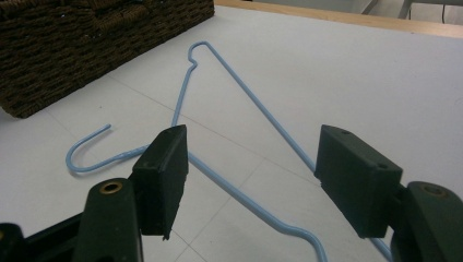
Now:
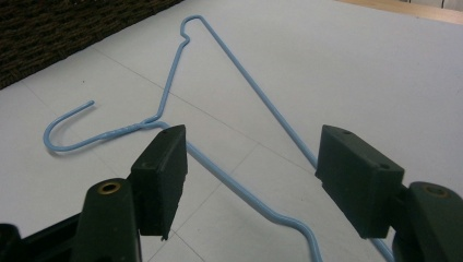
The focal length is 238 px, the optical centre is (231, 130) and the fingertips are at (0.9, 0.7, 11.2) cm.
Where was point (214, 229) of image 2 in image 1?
[225, 241]
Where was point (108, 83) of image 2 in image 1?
[123, 108]
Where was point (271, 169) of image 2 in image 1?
[277, 182]
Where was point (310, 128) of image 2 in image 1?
[312, 140]
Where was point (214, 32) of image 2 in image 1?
[219, 56]
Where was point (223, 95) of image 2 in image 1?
[229, 114]
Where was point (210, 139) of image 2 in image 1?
[218, 155]
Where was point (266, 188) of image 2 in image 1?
[274, 200]
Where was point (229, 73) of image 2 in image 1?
[235, 93]
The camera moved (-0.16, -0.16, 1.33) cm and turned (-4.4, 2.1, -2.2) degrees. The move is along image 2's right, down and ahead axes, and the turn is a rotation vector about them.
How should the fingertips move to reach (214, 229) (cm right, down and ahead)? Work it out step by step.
Match in image 1: (225, 241)
Lens distortion: small
Without the rotation = (225, 241) rotated by (4.4, -2.1, 2.2) degrees = (213, 219)
Parallax in y = 219 - 229 = -10 px
Pixels from centre = 219 - 130 = 89 px
Depth = (focal length * move down - pixels from centre * move ahead) / parallax = (238 * (-0.16) - 89 * 1.33) / (-10) = (-38.08 - 118.37) / (-10) = -156.45 / (-10) = 15.6 cm
Right of the camera = (x - centre x) * depth / focal length = (214 - 231) * 15.6 / 238 = -1.1 cm
Down from the camera = (y - centre y) * depth / focal length = (229 - 130) * 15.6 / 238 = 6.5 cm
Offset = (right, down, depth) - fingertips = (-1.1, 6.5, 15.6) - (0.9, 0.7, 11.2) = (-2.0, 5.8, 4.4) cm
Between the fingers? no
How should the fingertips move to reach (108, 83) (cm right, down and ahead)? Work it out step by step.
Match in image 1: (123, 108)
Lens distortion: small
Without the rotation = (123, 108) rotated by (4.4, -2.1, 2.2) degrees = (112, 84)
Parallax in x = 112 - 108 = 4 px, too small to triangulate
Depth ≈ 26.6 cm
Right of the camera = (x - centre x) * depth / focal length = (108 - 231) * 26.6 / 238 = -13.7 cm
Down from the camera = (y - centre y) * depth / focal length = (83 - 130) * 26.6 / 238 = -5.3 cm
Offset = (right, down, depth) - fingertips = (-13.7, -5.3, 26.6) - (0.9, 0.7, 11.2) = (-14.6, -6.0, 15.4) cm
Between the fingers? no
